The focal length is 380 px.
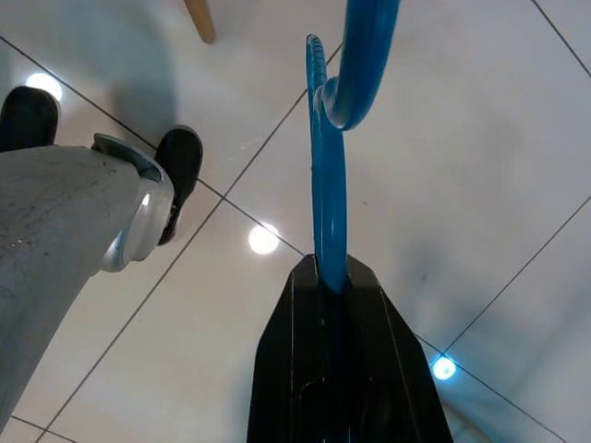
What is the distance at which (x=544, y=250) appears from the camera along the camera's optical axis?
0.761m

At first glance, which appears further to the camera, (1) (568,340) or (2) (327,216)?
(1) (568,340)

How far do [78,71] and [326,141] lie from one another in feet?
1.992

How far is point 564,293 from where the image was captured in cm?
81.0

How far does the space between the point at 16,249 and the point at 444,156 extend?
0.644 meters

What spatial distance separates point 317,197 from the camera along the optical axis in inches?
3.31

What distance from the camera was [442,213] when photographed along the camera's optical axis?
2.251 feet

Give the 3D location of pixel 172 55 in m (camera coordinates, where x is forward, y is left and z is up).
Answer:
(0.558, 0.187, 0.241)

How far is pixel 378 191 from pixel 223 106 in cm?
29.8

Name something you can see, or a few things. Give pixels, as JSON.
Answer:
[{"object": "hanger", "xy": [330, 185]}]

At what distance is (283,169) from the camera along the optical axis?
63.3 centimetres

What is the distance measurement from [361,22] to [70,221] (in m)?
0.154

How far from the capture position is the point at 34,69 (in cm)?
54.1

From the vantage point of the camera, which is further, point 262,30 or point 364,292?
point 262,30

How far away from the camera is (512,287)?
0.779 meters

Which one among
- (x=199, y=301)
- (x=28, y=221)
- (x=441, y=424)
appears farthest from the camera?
(x=199, y=301)

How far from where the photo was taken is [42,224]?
14.3cm

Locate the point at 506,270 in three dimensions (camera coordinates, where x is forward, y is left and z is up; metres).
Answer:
(0.763, -0.432, -0.113)
